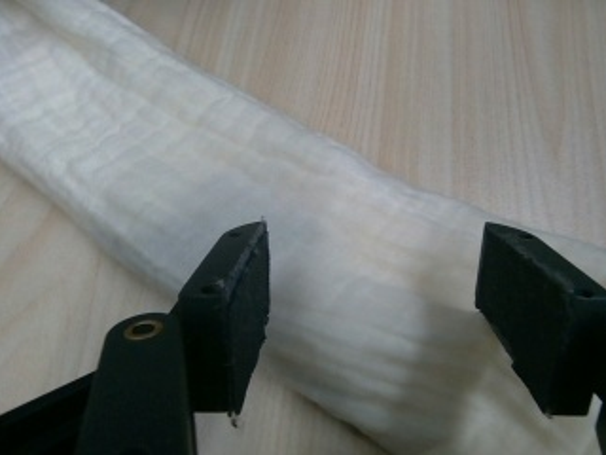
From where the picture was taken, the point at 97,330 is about 5.2 inches away.
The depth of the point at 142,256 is 5.5 inches.
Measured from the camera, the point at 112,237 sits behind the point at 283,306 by 1.3 inches.
